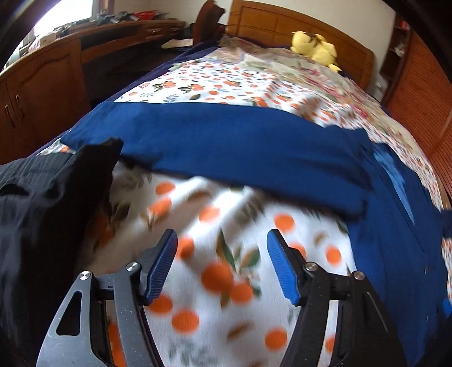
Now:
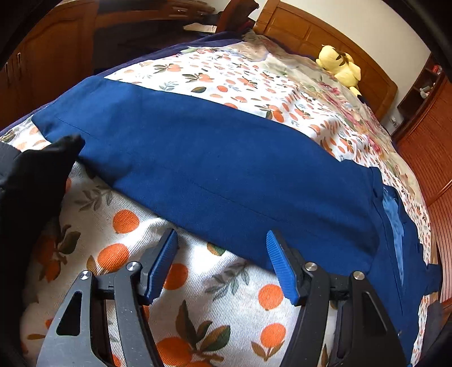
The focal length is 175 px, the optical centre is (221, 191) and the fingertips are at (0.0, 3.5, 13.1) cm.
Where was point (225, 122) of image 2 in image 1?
[222, 115]
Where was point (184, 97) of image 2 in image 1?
[185, 104]
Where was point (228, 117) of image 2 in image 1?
[223, 111]
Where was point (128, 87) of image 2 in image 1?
[138, 104]
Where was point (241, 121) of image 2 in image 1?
[234, 112]
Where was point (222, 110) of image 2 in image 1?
[218, 108]
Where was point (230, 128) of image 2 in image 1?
[227, 118]
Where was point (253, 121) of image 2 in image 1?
[243, 110]
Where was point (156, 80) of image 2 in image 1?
[159, 96]
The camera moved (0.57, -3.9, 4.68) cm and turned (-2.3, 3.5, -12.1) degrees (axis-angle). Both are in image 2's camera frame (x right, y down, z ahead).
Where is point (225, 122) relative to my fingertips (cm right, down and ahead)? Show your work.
Same point in image 1: (222, 115)
Lens distortion: too large to triangulate
Depth ≈ 13.8 cm
Right of the camera ≈ 0.3 cm
Down from the camera ≈ -5.7 cm
From the fingertips = (right, down, depth) - fingertips = (0.3, -5.7, 13.8) - (0.0, 3.5, 13.1) = (0.3, -9.2, 0.7) cm
Would closing now pinch that exact spot? no
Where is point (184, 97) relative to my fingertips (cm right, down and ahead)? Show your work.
Same point in image 1: (185, 104)
Lens distortion: too large to triangulate
Depth ≈ 14.4 cm
Right of the camera ≈ -3.5 cm
Down from the camera ≈ -8.8 cm
From the fingertips = (right, down, depth) - fingertips = (-3.5, -8.8, 14.4) - (0.0, 3.5, 13.1) = (-3.5, -12.3, 1.3) cm
Would closing now pinch that exact spot? no
